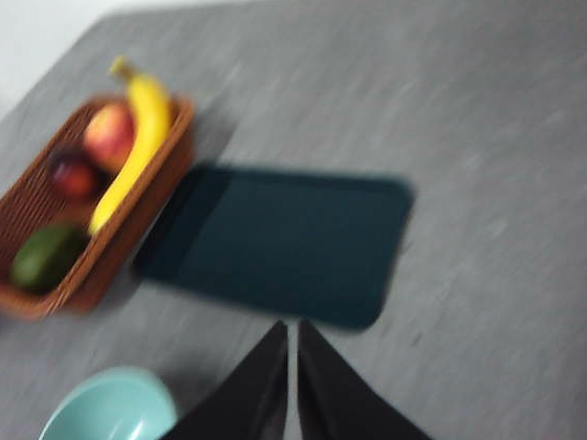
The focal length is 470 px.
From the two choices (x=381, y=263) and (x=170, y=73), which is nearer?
(x=381, y=263)

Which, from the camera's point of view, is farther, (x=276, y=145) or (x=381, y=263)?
(x=276, y=145)

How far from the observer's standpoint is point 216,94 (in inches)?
25.39

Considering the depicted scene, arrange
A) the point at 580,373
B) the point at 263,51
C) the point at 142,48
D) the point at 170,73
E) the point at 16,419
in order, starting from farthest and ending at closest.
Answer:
the point at 142,48
the point at 170,73
the point at 263,51
the point at 16,419
the point at 580,373

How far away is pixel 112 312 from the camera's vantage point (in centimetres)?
47.5

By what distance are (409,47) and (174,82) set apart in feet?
1.12

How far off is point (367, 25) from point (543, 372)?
474 mm

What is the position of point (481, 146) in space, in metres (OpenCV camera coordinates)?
(0.178, -0.070, 0.450)

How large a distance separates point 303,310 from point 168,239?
186mm

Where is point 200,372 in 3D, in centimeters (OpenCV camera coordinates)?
(-8.0, 13.1, 40.5)

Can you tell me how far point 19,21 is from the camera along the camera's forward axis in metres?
0.99

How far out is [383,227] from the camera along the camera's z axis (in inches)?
16.78

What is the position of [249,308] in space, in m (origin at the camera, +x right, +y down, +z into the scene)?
(-0.039, 0.080, 0.424)

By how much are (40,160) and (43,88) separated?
1.081 ft

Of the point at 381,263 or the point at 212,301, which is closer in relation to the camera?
the point at 381,263

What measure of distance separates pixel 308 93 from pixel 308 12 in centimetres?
18.5

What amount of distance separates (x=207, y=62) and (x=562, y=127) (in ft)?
1.59

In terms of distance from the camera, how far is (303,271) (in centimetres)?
42.7

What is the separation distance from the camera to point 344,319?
1.267 ft

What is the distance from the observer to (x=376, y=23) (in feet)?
2.03

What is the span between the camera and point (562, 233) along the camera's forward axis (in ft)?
1.23

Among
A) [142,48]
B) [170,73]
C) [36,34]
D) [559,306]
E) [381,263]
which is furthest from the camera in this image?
[36,34]

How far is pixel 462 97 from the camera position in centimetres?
49.3
